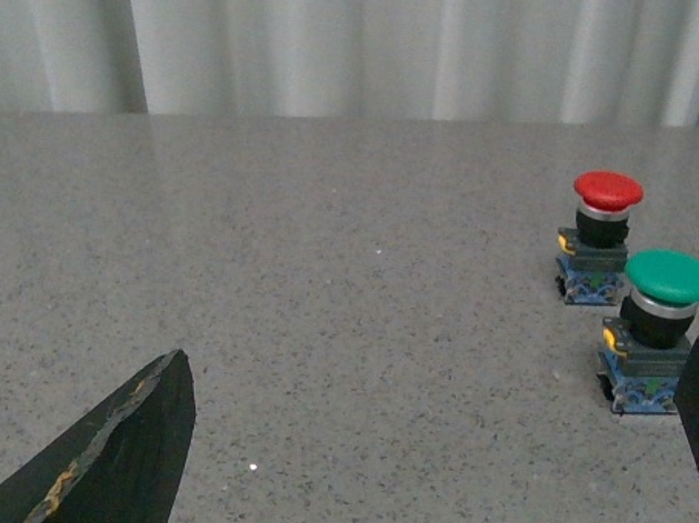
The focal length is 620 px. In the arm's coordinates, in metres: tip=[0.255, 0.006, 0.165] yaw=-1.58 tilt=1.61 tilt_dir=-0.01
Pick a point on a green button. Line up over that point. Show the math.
Green button: pixel (670, 277)
Spot straight below the gripper: below the image
Offset right in the image ~ 0.123 m
Offset up in the image ~ 0.145 m
Image right, in the arm's axes = (cos(yaw), sin(yaw)) = (cos(-1.58), sin(-1.58)) = (-0.009, -1.000)
Image up, in the arm's axes = (-sin(yaw), cos(yaw)) = (1.000, -0.009)
Move = offset right * image right + offset up * image up = 0.123 * (-0.009, -1.000) + 0.145 * (1.000, -0.009) = (0.144, -0.124) m
Goal = tip + move = (0.255, 0.006) + (0.144, -0.124) = (0.399, -0.118) m
Length of the move = sqrt(0.144**2 + (-0.124)**2) = 0.190 m
Lined up before moving (within 0.02 m)? 0.190 >= 0.02, so no
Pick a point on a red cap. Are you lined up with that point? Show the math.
Red cap: pixel (605, 189)
Spot straight below the gripper: below the image
Offset right in the image ~ 0.125 m
Offset up in the image ~ 0.235 m
Image right, in the arm's axes = (cos(yaw), sin(yaw)) = (cos(-1.58), sin(-1.58)) = (-0.009, -1.000)
Image up, in the arm's axes = (-sin(yaw), cos(yaw)) = (1.000, -0.009)
Move = offset right * image right + offset up * image up = 0.125 * (-0.009, -1.000) + 0.235 * (1.000, -0.009) = (0.234, -0.127) m
Goal = tip + move = (0.255, 0.006) + (0.234, -0.127) = (0.489, -0.121) m
Length of the move = sqrt(0.234**2 + (-0.127)**2) = 0.266 m
Lined up (within 0.02 m)? 0.266 >= 0.02, so no
